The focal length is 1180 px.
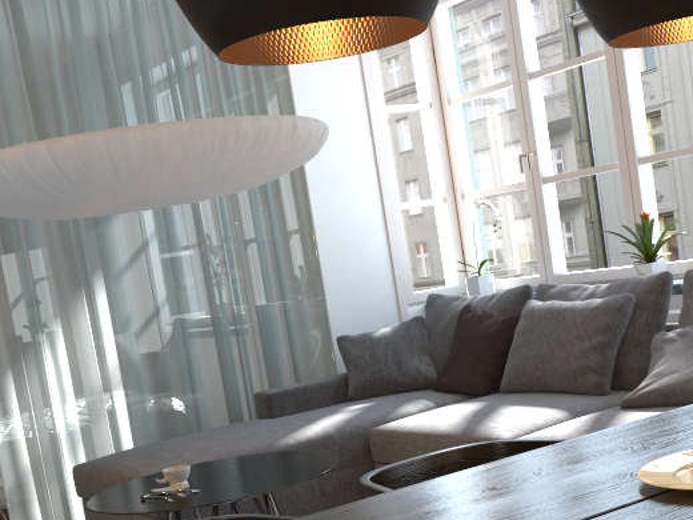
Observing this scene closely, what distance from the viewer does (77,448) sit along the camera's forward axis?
5.54m

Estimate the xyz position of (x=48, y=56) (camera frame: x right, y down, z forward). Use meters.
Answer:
(-1.36, -0.92, 5.64)

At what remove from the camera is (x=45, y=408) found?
548 centimetres

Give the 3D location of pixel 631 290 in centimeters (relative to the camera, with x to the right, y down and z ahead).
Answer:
(118, 12, 485)

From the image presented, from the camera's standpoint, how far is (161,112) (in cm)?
591

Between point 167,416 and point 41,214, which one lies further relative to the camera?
point 167,416

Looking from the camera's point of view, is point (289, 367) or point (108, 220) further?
point (289, 367)

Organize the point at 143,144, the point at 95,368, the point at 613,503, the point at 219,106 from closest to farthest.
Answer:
the point at 613,503 < the point at 143,144 < the point at 95,368 < the point at 219,106

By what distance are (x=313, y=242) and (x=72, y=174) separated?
97.0 inches

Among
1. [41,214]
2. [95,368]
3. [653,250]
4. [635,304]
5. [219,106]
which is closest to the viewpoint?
[41,214]

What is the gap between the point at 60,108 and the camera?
5.65 metres

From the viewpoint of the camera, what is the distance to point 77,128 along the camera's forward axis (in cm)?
568

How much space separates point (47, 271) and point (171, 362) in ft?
2.41

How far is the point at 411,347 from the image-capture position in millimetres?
5854

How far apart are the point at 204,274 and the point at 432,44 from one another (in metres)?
1.94

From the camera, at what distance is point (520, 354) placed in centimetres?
510

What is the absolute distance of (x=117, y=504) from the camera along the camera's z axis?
12.3 ft

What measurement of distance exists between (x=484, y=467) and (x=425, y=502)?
0.27 m

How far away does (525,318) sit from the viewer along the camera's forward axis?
518 centimetres

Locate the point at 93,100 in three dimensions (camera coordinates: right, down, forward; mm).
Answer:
(-1183, -737, 5735)

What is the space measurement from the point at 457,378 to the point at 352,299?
1138mm

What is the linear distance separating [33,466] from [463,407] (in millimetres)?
2019

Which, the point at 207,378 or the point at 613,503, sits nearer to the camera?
the point at 613,503
